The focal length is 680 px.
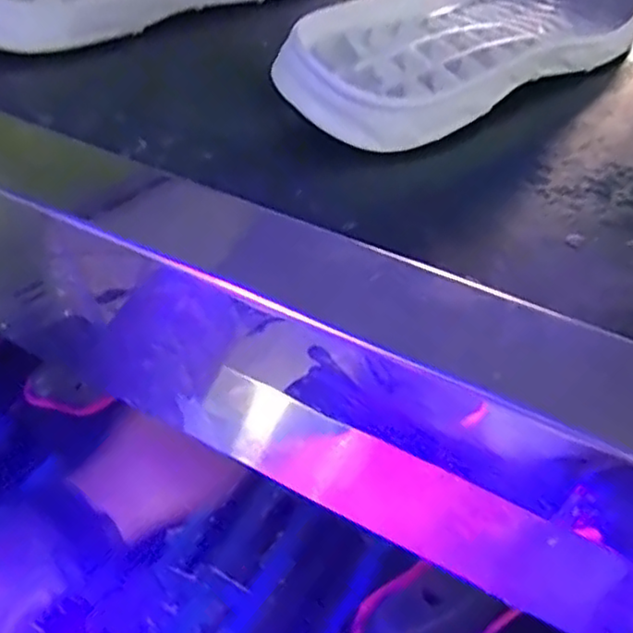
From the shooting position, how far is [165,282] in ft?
1.52

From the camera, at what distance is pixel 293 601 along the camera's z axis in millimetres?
527

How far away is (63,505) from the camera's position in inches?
15.15

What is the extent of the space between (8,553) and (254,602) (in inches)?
8.77

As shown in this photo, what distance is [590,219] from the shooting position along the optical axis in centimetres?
26.1

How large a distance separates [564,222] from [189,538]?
0.41 m

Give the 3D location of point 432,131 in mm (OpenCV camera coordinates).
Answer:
(49, -79, 290)

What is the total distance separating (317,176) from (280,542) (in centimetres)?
36.3

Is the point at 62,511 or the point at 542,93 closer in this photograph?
the point at 542,93

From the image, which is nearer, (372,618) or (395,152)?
(395,152)

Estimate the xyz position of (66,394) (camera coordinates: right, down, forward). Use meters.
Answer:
(-0.207, 0.064, 0.555)

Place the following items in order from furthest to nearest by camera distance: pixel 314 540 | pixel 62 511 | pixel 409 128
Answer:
pixel 314 540
pixel 62 511
pixel 409 128

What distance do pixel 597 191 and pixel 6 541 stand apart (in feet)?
1.10

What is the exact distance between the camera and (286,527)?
567 mm

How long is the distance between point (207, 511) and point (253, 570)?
6.2cm

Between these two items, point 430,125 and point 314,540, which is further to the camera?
point 314,540

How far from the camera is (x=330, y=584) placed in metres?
0.54

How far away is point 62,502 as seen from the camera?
386mm

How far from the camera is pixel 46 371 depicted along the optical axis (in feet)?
1.81

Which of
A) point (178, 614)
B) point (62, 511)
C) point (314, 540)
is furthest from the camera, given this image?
point (314, 540)

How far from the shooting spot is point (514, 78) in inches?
12.69

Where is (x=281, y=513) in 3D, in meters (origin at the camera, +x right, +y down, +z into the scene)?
(-0.030, 0.166, 0.574)

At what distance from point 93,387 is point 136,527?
0.18m
